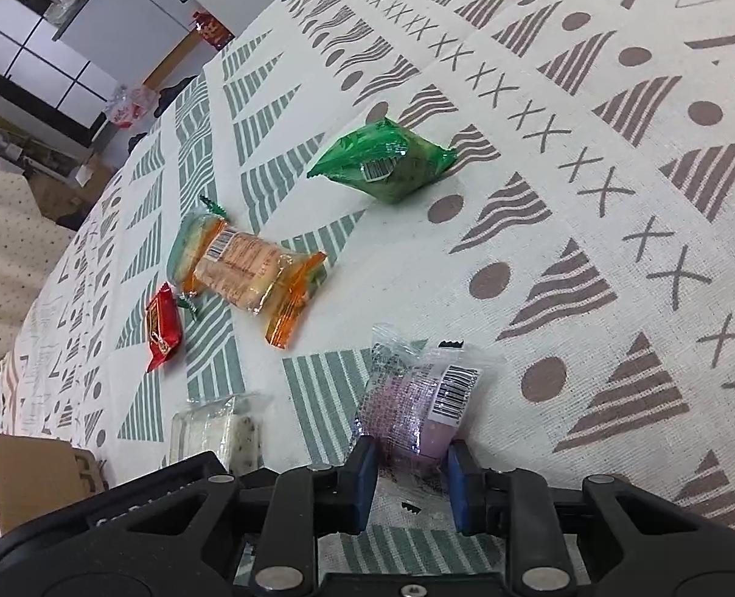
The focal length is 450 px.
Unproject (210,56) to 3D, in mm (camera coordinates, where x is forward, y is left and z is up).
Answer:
(1883, 775, 1173)

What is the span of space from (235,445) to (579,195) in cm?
18.7

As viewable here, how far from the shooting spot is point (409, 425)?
130mm

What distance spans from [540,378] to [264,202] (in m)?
0.212

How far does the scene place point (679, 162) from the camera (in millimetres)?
140

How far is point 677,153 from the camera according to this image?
0.141m

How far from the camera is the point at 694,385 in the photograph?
0.373 ft

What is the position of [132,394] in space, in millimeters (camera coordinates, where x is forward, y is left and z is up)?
(313, 183, -69)

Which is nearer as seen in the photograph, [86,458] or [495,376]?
[495,376]

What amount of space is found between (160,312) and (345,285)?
0.522 feet

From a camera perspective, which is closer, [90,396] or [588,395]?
[588,395]

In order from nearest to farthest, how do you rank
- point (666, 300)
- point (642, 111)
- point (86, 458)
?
point (666, 300), point (642, 111), point (86, 458)

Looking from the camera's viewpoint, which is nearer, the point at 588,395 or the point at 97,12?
the point at 588,395

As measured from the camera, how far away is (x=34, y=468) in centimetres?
24.2

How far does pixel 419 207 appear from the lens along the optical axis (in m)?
0.211

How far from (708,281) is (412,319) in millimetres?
117

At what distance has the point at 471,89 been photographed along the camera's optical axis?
223 mm

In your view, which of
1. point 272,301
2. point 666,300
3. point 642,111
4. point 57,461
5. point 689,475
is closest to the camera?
point 689,475

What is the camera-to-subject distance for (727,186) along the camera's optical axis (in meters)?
0.125

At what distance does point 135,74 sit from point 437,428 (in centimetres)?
286.6

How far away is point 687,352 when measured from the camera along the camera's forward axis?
119 mm

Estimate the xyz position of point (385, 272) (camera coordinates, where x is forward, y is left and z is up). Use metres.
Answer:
(0.207, -0.008, 0.012)

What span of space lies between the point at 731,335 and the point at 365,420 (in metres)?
0.124
